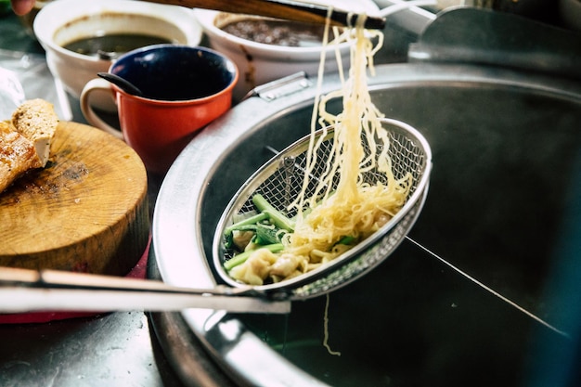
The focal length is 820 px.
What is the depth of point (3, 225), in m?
0.659
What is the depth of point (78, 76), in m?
0.875
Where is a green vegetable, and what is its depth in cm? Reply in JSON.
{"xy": [248, 253], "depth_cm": 68.2}
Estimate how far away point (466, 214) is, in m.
0.925
